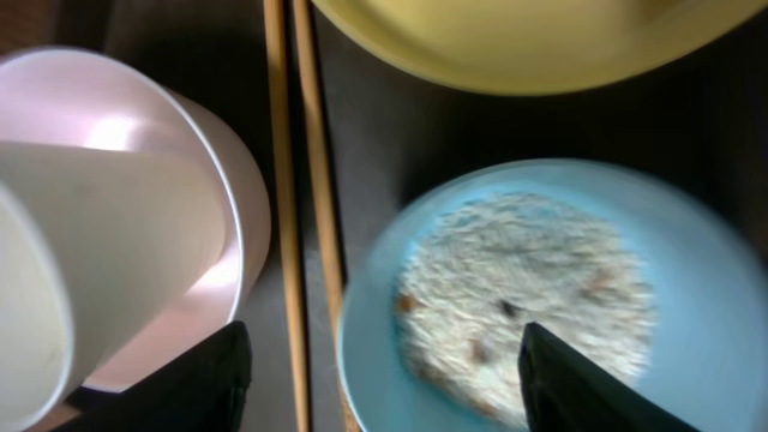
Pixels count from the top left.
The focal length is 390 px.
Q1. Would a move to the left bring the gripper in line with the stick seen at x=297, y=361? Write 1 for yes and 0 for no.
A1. 1

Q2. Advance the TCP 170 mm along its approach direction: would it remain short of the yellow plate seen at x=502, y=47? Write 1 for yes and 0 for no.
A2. 0

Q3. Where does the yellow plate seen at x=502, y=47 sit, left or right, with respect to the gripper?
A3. Right, that's it.

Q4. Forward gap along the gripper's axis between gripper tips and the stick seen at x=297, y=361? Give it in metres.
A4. Roughly 0.066 m.

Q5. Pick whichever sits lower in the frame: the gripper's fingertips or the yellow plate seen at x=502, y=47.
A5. The gripper's fingertips are lower in the frame.

